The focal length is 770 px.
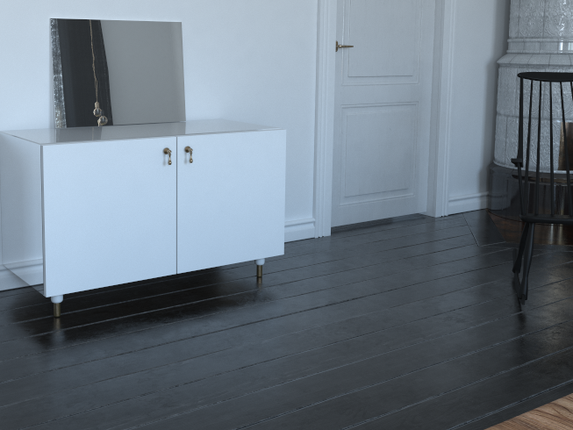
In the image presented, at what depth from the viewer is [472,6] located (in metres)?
5.16

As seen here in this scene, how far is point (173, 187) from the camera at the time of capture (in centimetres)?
333

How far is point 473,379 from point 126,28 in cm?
221

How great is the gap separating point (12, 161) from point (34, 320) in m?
0.68

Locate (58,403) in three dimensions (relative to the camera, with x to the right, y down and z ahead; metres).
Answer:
(-0.72, 0.59, 2.46)

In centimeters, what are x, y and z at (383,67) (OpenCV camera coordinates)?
(60, -93, 482)

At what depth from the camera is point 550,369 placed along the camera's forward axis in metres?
2.87

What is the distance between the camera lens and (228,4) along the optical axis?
3983mm

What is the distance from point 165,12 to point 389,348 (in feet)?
6.42

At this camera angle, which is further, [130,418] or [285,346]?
[285,346]

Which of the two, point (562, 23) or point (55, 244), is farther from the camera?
point (562, 23)

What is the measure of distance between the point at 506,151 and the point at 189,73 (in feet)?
7.79

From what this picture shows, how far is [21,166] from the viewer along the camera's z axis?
316cm

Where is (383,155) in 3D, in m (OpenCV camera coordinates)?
(0.62, -0.38, 4.97)

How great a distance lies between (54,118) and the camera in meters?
3.47

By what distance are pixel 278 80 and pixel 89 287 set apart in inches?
67.1

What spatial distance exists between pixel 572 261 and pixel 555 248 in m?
0.25

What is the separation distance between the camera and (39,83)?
344 centimetres

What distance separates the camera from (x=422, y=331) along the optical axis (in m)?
3.19

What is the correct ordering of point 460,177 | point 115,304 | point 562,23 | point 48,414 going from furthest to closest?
point 460,177 → point 562,23 → point 115,304 → point 48,414

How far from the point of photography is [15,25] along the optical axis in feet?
10.9

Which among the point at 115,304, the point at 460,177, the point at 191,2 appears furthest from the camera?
the point at 460,177
